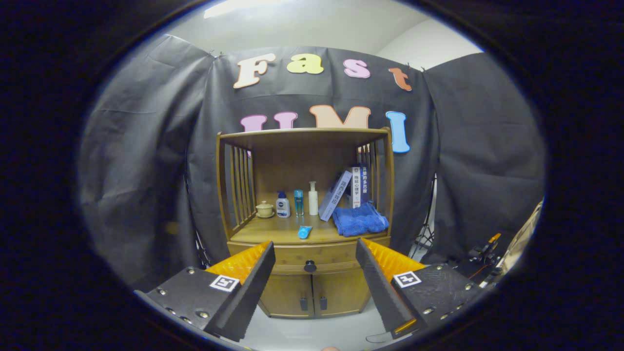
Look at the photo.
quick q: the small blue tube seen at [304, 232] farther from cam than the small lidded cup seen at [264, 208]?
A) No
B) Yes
A)
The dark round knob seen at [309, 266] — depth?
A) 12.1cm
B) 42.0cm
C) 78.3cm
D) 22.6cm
B)
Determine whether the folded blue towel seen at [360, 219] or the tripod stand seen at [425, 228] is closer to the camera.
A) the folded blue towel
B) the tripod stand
A)
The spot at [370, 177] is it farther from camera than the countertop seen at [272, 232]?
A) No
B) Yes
B)
